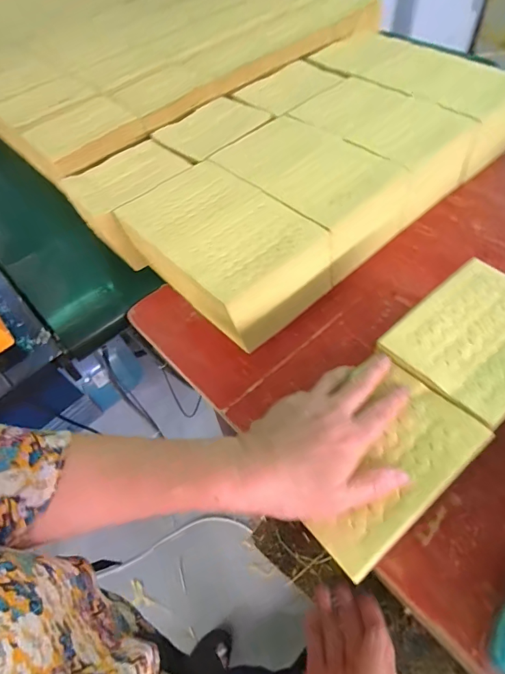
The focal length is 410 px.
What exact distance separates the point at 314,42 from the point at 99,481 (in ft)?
2.994

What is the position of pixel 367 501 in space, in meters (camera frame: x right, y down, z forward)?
(0.086, 0.123, 0.304)

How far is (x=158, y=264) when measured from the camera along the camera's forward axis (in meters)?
0.528

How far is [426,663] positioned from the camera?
73.6cm

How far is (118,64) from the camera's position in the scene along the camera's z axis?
799 millimetres

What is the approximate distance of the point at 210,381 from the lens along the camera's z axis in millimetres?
520

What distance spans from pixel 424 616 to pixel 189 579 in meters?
0.960

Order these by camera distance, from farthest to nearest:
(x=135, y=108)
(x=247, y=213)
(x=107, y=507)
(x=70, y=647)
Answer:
(x=135, y=108)
(x=247, y=213)
(x=107, y=507)
(x=70, y=647)

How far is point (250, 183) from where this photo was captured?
549 mm

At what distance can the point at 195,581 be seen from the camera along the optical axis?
44.87 inches

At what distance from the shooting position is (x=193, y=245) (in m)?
0.489

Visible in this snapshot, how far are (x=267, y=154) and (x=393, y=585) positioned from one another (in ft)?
1.816

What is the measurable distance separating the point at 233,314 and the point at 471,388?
0.244m

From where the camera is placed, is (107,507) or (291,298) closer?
(107,507)

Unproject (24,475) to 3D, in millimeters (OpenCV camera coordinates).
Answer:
(-155, 95, 278)

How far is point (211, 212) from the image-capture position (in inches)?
20.73

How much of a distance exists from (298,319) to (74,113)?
520mm

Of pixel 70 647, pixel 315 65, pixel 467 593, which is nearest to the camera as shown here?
pixel 70 647

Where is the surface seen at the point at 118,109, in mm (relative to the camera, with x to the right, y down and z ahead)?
(-221, -373, 667)

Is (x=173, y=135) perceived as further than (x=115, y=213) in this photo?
Yes

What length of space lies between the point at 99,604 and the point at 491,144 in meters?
0.822

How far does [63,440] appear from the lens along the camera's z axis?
0.302m

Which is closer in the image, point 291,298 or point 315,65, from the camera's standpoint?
point 291,298
